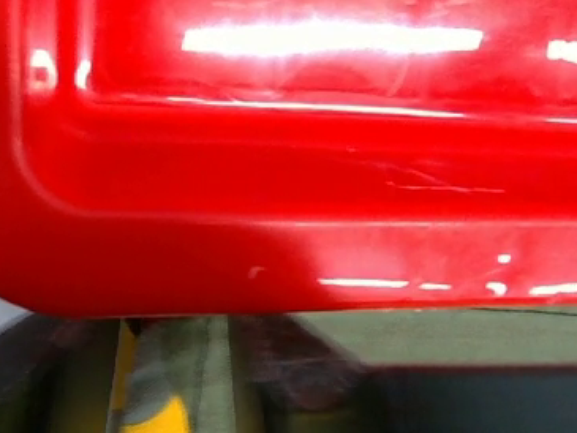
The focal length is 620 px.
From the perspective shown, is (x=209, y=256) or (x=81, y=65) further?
(x=81, y=65)

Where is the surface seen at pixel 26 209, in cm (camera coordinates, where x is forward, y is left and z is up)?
(7.0, 3.1, 0.1)

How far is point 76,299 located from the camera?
7.4cm

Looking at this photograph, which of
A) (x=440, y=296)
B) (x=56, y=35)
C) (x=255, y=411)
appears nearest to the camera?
(x=255, y=411)

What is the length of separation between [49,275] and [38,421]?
0.056ft

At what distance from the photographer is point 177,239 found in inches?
3.03

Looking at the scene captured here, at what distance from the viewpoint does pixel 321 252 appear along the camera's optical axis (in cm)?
8.4

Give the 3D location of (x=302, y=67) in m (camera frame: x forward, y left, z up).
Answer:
(0.147, -0.003, 0.035)

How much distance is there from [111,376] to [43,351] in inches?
1.82

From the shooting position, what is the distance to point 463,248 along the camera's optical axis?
9.1cm

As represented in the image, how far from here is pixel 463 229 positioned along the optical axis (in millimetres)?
91

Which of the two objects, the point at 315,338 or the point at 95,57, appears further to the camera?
the point at 95,57

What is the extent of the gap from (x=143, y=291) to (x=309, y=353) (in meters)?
0.03

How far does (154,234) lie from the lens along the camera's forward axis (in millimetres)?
76

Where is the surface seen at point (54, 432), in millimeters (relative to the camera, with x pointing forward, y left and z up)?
(78, 31, -28)

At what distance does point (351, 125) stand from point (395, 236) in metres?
0.06

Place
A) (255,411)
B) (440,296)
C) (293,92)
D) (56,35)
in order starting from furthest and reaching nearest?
(293,92)
(56,35)
(440,296)
(255,411)

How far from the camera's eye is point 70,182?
0.07m

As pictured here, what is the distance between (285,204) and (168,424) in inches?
3.95

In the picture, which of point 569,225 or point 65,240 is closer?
point 65,240

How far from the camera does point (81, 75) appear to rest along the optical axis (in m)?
0.13

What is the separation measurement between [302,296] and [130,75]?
0.239 feet

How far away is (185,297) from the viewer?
0.08m
